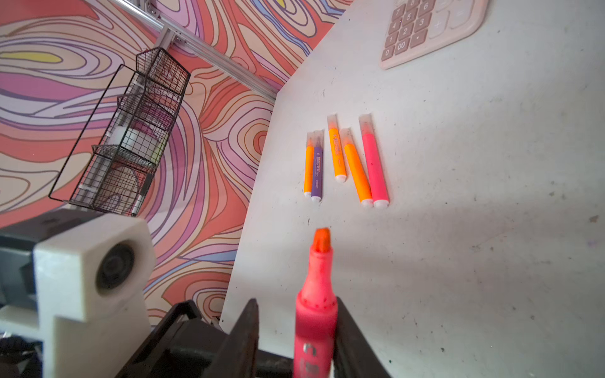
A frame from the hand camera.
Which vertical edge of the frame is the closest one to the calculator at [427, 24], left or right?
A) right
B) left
A
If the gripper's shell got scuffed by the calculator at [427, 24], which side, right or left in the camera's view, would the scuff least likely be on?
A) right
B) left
B
